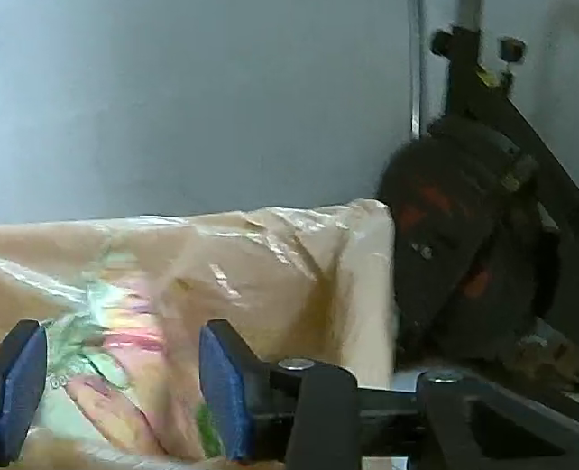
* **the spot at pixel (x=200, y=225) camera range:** 0.35 metres
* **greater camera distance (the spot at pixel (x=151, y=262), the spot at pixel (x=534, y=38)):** the spot at pixel (x=534, y=38)
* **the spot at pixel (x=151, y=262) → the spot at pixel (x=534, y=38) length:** 1.27 metres
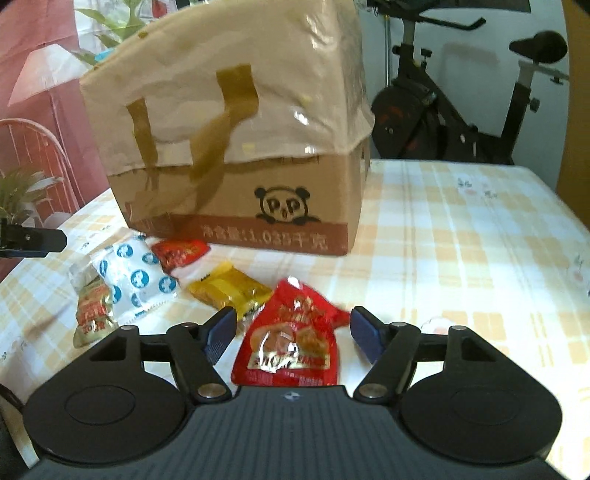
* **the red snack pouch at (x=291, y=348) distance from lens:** 0.12 metres
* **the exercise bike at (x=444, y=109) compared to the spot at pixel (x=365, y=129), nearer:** the spot at pixel (x=365, y=129)
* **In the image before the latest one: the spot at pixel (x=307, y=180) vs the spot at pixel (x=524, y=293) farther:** the spot at pixel (x=307, y=180)
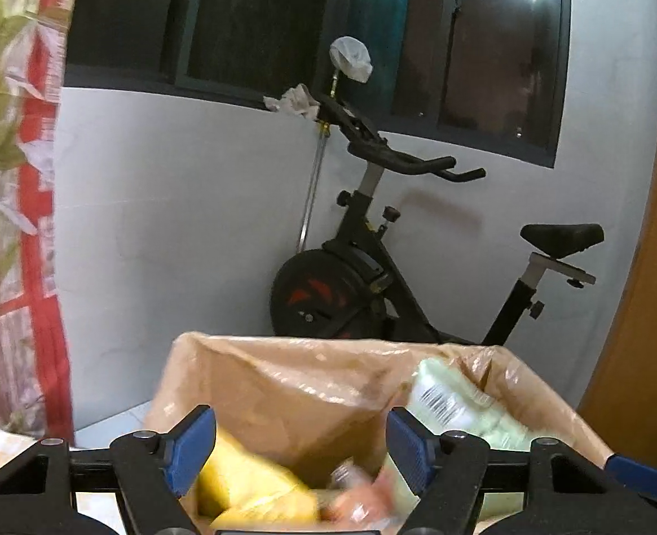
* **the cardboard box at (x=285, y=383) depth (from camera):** 0.33 metres
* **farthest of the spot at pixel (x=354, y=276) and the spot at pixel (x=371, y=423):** the spot at pixel (x=354, y=276)
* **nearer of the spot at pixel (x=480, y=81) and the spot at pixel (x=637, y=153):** the spot at pixel (x=637, y=153)
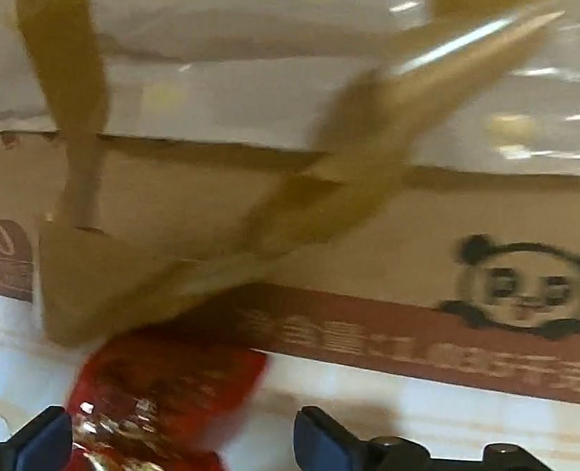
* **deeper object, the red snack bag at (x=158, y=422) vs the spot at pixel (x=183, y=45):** the red snack bag at (x=158, y=422)
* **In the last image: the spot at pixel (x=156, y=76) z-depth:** 0.13 metres
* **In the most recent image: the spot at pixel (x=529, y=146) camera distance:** 0.11 metres
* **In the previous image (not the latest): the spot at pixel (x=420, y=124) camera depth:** 1.60 metres
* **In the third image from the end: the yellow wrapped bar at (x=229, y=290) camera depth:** 0.20 metres
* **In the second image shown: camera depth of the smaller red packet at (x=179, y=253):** 0.26 metres
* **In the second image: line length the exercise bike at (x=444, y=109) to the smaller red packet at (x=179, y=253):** 1.16 metres
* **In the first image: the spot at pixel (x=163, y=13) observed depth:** 1.27 metres
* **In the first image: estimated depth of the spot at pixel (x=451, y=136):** 1.29 metres
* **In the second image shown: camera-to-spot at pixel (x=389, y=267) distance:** 0.21 metres
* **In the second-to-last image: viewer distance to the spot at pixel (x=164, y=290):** 1.24 metres
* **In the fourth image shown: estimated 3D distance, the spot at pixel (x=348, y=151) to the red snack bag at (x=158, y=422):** 0.11 metres
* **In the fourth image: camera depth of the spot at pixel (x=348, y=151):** 0.12 metres
